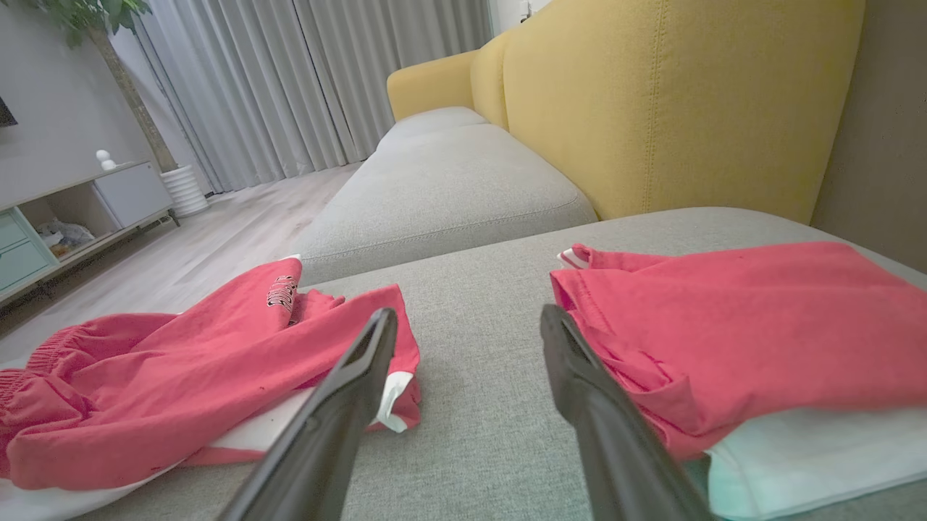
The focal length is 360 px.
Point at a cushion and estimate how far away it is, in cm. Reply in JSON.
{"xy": [452, 192], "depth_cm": 64.6}
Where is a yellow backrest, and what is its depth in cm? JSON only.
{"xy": [674, 96], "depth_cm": 44.7}
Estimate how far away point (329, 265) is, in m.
0.592
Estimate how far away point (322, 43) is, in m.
2.973
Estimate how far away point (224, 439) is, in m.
0.189
